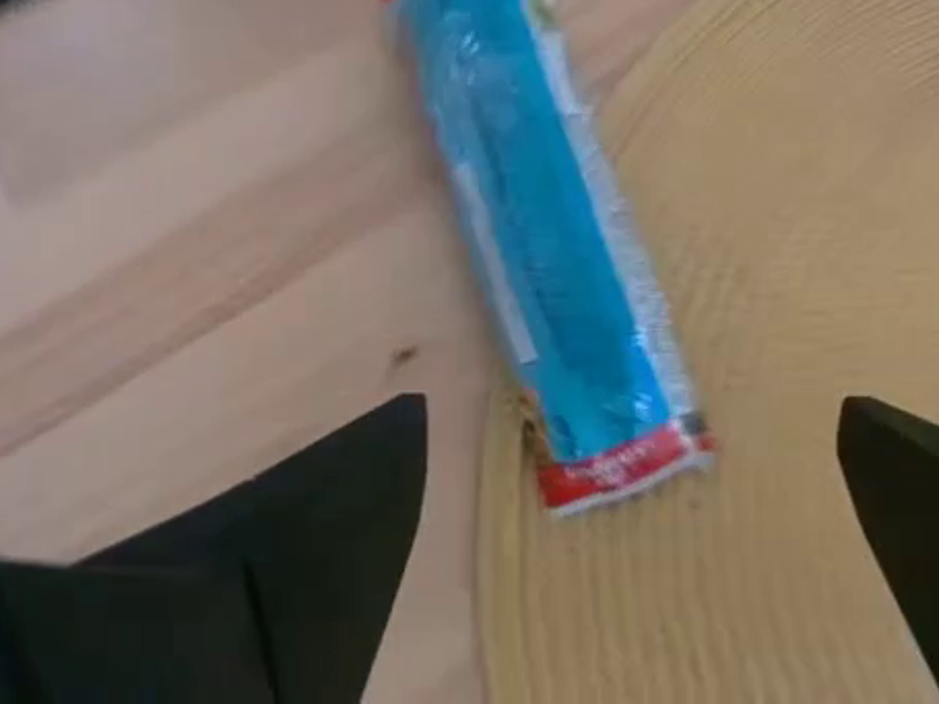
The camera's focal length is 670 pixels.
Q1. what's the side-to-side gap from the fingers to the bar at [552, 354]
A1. left 0.014 metres

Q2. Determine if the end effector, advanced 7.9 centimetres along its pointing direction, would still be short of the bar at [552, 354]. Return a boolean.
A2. false

